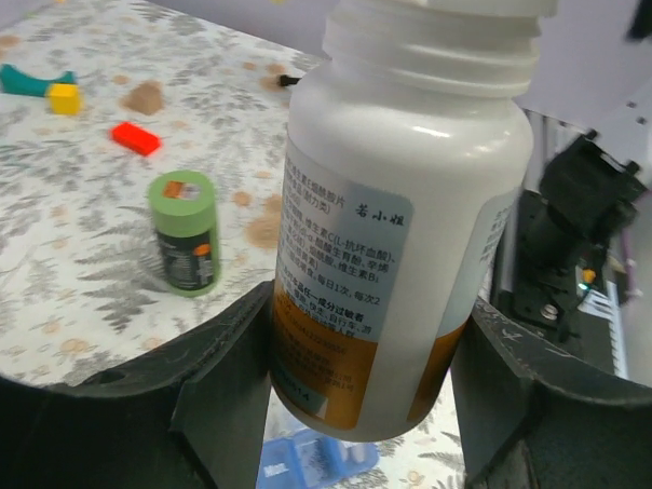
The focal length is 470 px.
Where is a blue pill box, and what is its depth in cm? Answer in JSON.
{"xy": [308, 461], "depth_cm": 33.8}
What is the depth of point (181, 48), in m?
0.677
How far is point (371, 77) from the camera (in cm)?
7.6
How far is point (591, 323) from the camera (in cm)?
47.6
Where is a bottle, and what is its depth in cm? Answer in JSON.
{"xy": [409, 132], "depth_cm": 7.6}
